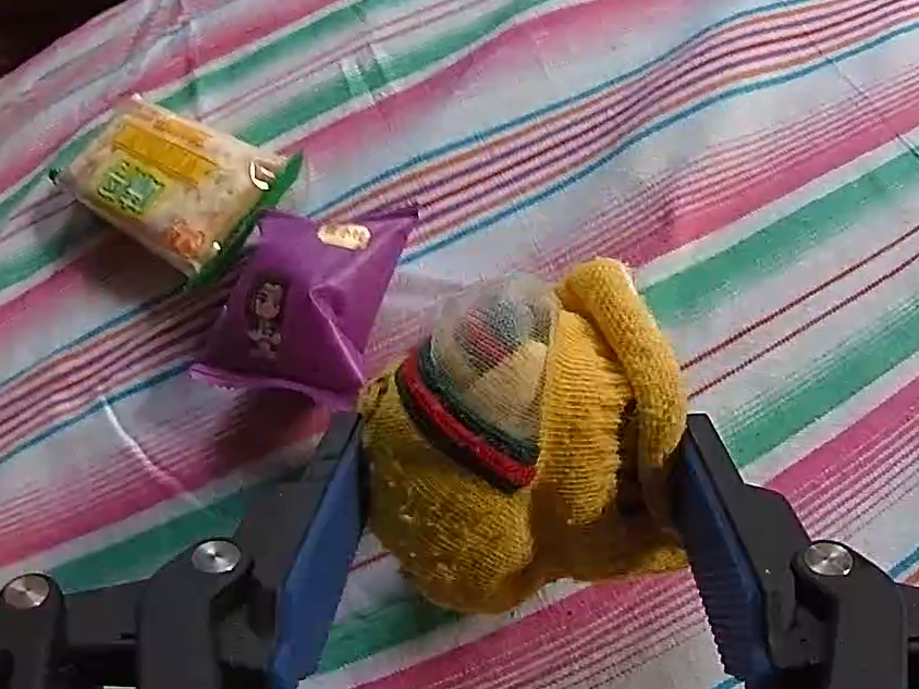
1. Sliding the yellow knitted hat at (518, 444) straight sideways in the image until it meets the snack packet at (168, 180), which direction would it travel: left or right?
Left
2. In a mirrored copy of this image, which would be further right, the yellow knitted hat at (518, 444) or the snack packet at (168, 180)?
The snack packet
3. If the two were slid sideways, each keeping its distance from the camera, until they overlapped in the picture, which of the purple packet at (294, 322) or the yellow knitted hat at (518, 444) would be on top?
The yellow knitted hat
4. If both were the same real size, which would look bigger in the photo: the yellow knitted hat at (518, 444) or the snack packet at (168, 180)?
The yellow knitted hat
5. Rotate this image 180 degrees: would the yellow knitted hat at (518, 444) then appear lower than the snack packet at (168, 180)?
No
